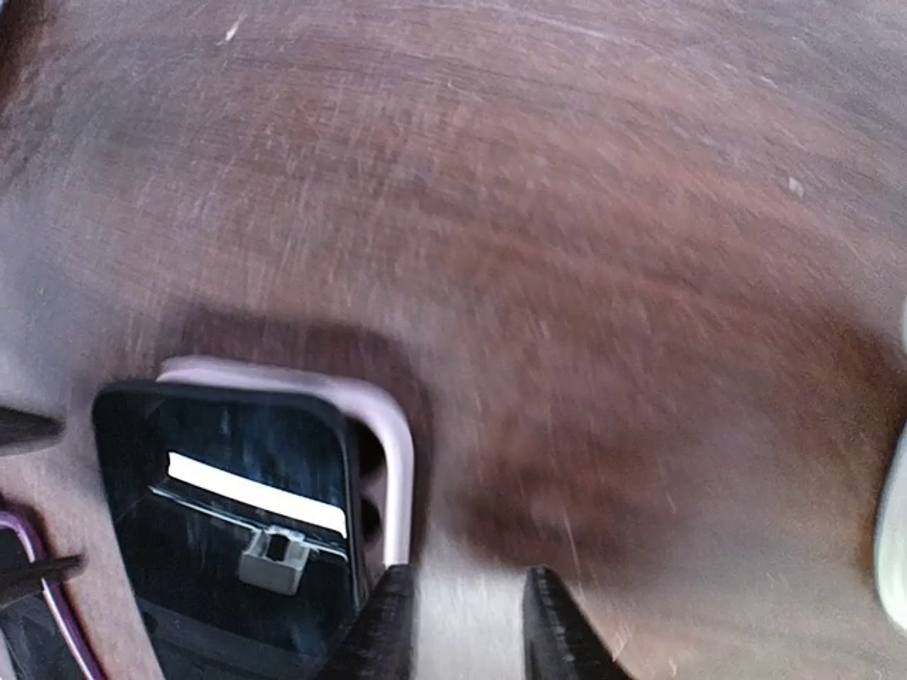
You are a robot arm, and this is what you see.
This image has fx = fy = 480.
Input: How far the fingers are from the black phone @ 231,485 (cm)? Just the number.
Output: 6.1
